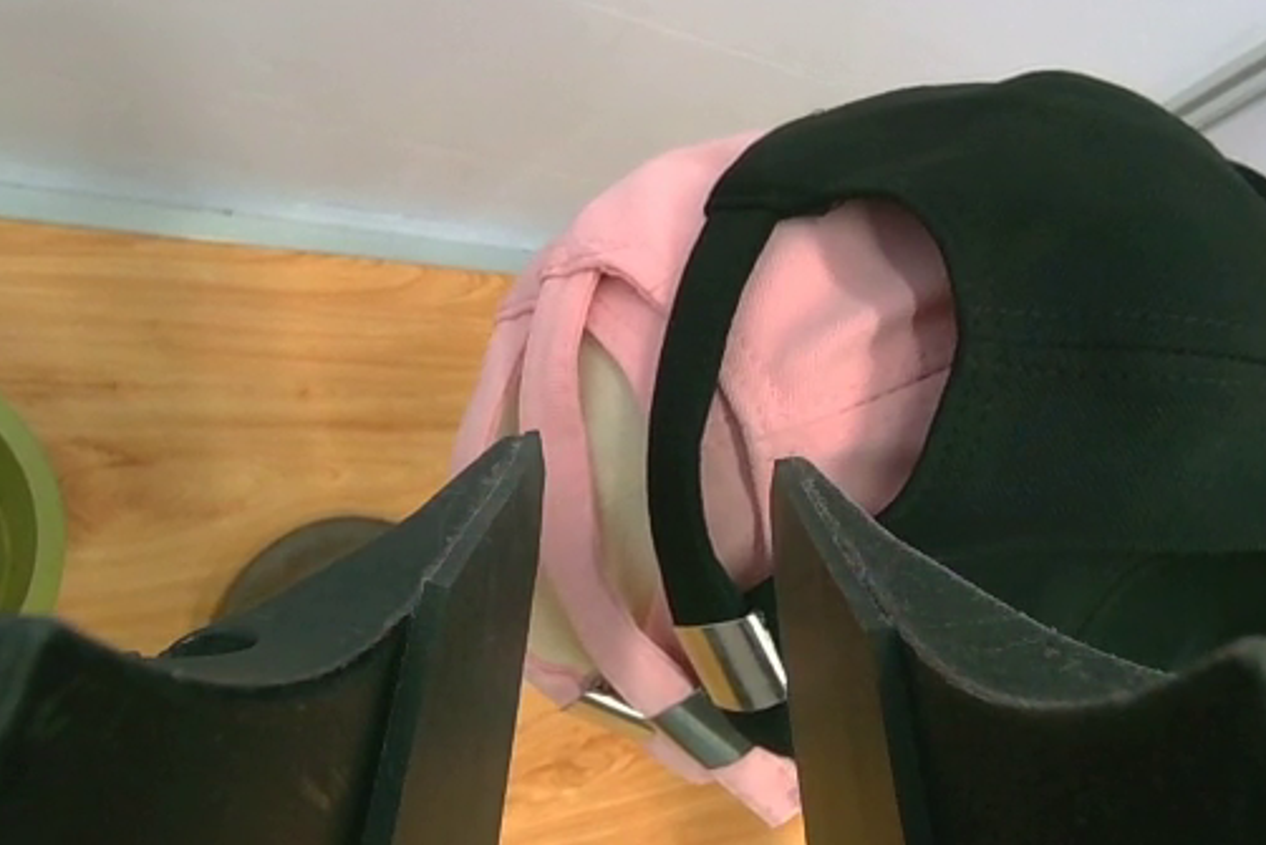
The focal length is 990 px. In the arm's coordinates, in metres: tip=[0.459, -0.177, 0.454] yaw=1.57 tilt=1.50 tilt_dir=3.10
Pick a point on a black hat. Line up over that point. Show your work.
Black hat: pixel (1178, 460)
Going straight down, the gripper lands at: (92, 828)
Gap right in the picture ≈ 0.085 m
Gap up in the picture ≈ 0.015 m
Picture right, in the arm's axes = (cos(yaw), sin(yaw)) = (cos(1.57), sin(1.57)) = (0.001, 1.000)
Picture up, in the arm's axes = (-sin(yaw), cos(yaw)) = (-1.000, 0.001)
Move = gap right × picture right + gap up × picture up = 0.085 × (0.001, 1.000) + 0.015 × (-1.000, 0.001) = (-0.015, 0.085) m
Target = tip + move = (0.459, -0.177) + (-0.015, 0.085) = (0.444, -0.092) m
Length of the move = √((-0.015)² + 0.085²) = 0.086 m
Already lined up (within 0.02 m)? 0.086 ≥ 0.02, so no
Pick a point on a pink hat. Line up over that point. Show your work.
Pink hat: pixel (841, 341)
Going straight down, the gripper lands at: (92, 828)
Gap right in the picture ≈ 0.044 m
Gap up in the picture ≈ 0.044 m
Picture right, in the arm's axes = (cos(yaw), sin(yaw)) = (cos(1.57), sin(1.57)) = (0.001, 1.000)
Picture up, in the arm's axes = (-sin(yaw), cos(yaw)) = (-1.000, 0.001)
Move = gap right × picture right + gap up × picture up = 0.044 × (0.001, 1.000) + 0.044 × (-1.000, 0.001) = (-0.044, 0.044) m
Target = tip + move = (0.459, -0.177) + (-0.044, 0.044) = (0.415, -0.133) m
Length of the move = √((-0.044)² + 0.044²) = 0.062 m
Already lined up (within 0.02 m)? 0.062 ≥ 0.02, so no
